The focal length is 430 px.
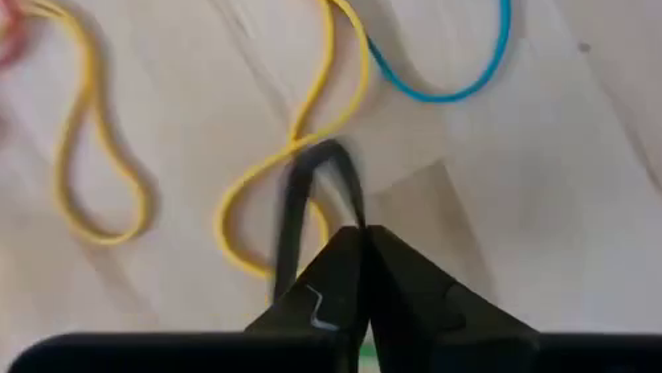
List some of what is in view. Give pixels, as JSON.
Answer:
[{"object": "black rubber band", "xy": [301, 203]}]

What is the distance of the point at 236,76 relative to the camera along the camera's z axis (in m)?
0.138

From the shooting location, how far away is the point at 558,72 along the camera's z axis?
0.417 feet

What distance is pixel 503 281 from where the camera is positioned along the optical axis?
14.1 centimetres

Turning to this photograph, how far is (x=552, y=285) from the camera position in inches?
5.50

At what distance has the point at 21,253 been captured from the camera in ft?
0.524

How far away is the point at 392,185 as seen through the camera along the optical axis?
13.9cm

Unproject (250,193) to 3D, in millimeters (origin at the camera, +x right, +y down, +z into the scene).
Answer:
(-27, 2, 146)

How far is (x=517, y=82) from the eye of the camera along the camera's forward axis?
12.9cm

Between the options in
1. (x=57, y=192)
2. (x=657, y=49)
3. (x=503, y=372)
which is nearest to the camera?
(x=503, y=372)

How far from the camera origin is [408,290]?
0.072m

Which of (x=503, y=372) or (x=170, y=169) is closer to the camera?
(x=503, y=372)

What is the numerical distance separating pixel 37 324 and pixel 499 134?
0.597 feet

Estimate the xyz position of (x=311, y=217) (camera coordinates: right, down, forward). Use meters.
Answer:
(-0.006, 0.010, 0.144)

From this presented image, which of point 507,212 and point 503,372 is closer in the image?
point 503,372

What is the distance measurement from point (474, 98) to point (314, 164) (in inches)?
2.14

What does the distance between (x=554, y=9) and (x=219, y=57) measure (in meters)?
0.104

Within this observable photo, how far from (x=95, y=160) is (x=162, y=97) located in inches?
1.34
